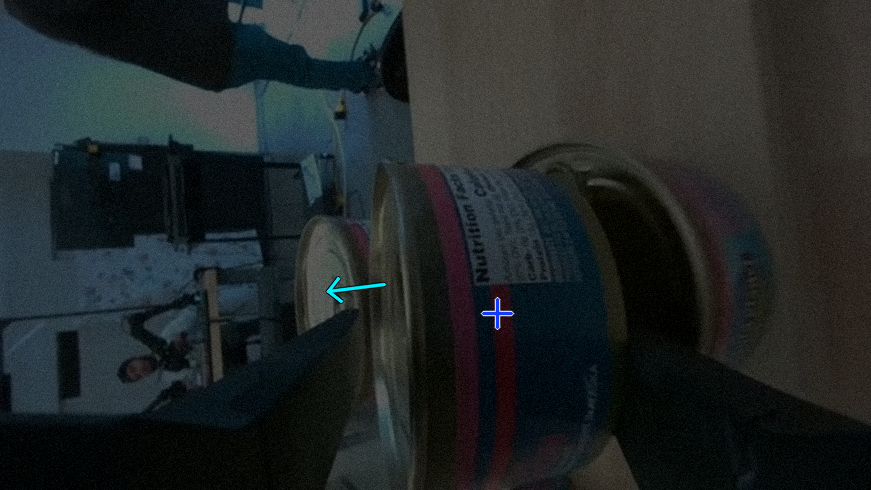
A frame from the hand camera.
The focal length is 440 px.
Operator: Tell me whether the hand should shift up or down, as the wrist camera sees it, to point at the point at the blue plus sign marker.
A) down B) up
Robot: B) up
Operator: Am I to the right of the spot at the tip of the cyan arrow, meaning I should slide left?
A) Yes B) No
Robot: A) Yes
